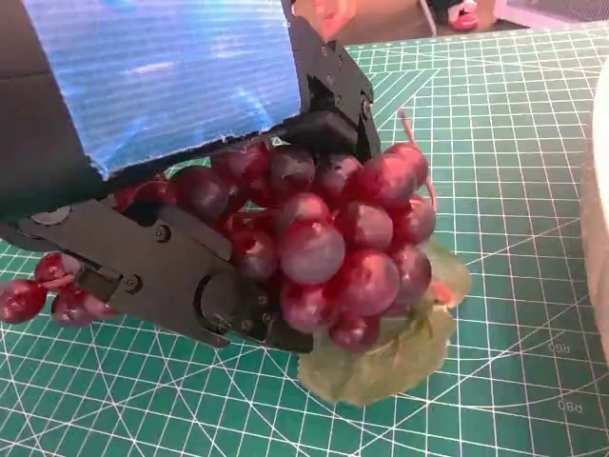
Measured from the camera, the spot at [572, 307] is 118 millimeters away.
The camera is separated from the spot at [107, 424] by 130 millimeters.
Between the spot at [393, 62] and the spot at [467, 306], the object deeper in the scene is the spot at [393, 62].
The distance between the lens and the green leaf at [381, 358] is 108 millimeters.
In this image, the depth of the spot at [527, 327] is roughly 118 millimeters.
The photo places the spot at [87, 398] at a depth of 137 millimeters.
